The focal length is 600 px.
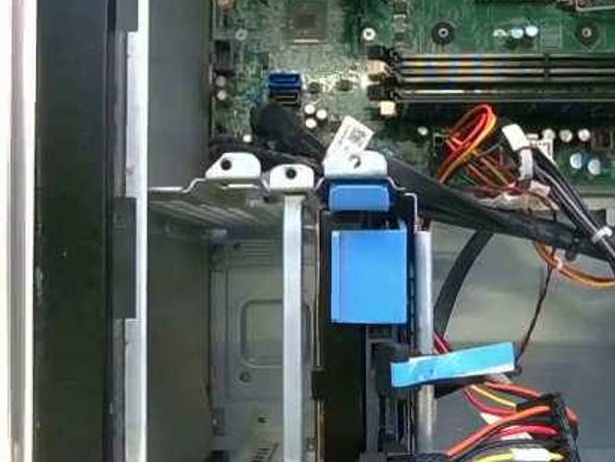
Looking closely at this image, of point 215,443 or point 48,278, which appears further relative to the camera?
point 215,443

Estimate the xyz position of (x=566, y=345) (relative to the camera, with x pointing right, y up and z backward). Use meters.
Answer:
(0.140, -0.062, -0.308)

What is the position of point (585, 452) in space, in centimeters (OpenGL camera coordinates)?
(14.9, -11.9, -30.3)

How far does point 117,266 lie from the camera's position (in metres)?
0.160

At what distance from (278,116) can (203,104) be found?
51mm

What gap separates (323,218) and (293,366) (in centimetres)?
4.3

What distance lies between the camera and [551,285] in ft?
1.020

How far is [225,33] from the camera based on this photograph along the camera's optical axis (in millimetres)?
318

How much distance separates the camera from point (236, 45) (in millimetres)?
316

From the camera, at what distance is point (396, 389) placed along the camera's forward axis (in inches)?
6.67

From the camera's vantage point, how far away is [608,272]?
0.300 metres

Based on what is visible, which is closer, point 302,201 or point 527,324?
point 302,201

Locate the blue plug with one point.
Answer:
[452,365]

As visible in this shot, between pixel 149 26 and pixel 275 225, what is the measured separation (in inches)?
6.26

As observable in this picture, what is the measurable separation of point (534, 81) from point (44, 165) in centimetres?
23.3

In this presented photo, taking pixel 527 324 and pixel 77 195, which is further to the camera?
pixel 527 324

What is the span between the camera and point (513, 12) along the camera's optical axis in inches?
12.04

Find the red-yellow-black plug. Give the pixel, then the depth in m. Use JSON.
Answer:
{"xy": [518, 434], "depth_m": 0.177}

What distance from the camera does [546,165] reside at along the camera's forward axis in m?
0.257
